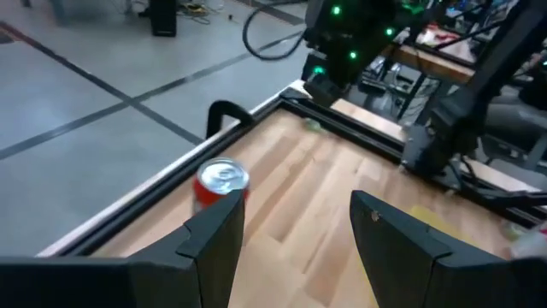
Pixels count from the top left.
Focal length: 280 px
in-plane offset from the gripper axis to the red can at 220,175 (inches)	2.8 left, 2.8 down
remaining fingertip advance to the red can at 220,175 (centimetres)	18.6
